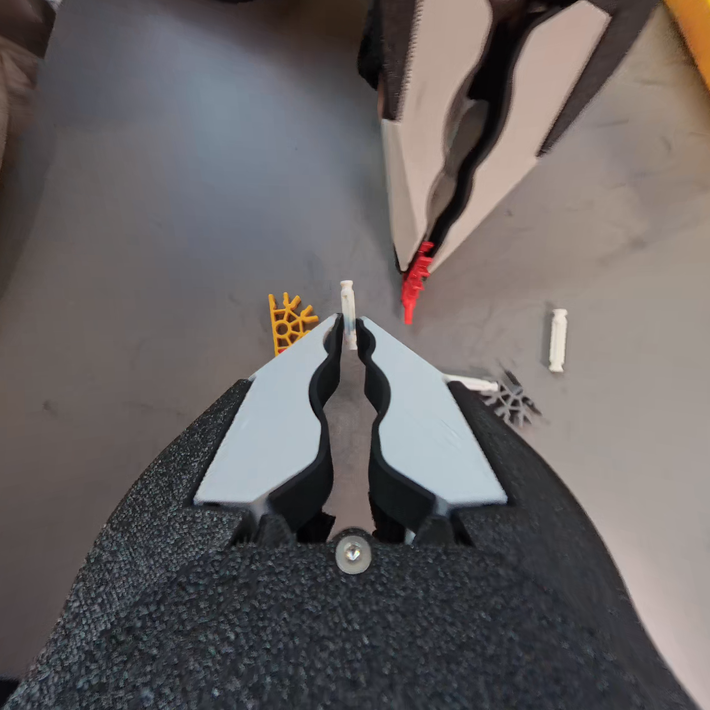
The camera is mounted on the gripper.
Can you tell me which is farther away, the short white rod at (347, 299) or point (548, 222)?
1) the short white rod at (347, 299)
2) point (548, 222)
2
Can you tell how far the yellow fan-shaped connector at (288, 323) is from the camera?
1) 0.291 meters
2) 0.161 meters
2
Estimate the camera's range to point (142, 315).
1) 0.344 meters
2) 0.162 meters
2
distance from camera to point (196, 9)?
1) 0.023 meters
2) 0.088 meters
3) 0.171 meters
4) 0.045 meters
3
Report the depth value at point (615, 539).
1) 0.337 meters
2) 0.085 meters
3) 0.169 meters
3
